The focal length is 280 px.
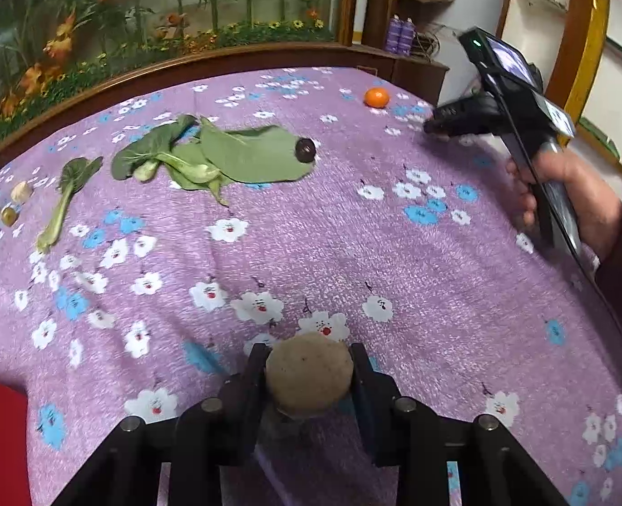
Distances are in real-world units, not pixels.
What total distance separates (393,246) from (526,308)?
114 mm

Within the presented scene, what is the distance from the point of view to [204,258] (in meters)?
0.162

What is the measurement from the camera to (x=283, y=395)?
8.9 centimetres

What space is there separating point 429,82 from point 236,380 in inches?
65.19

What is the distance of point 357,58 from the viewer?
1.108 metres

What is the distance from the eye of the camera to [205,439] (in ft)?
0.194

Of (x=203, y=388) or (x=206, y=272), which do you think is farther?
(x=206, y=272)

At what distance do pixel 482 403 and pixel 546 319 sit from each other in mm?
100

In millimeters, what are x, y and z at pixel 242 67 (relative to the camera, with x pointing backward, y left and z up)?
(-961, 282, 786)

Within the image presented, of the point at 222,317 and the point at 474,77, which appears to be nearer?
the point at 222,317

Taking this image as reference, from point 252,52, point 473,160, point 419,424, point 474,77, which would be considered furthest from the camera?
point 474,77

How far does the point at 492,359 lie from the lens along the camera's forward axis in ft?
0.432

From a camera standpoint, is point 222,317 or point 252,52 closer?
point 222,317

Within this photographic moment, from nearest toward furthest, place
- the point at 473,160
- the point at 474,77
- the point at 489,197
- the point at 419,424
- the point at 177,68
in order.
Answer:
the point at 419,424 < the point at 489,197 < the point at 473,160 < the point at 177,68 < the point at 474,77

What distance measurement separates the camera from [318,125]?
1.004 feet

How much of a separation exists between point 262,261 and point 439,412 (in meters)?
0.131

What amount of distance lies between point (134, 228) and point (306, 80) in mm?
419

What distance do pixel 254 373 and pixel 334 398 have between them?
3.1 cm

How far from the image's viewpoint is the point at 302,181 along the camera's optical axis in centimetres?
22.4

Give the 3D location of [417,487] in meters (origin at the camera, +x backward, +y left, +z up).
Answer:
(-0.043, -0.024, -0.052)

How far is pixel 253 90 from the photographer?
392mm

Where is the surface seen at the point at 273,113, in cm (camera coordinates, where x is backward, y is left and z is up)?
(-32.6, 4.7, 18.0)

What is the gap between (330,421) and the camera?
0.358 ft
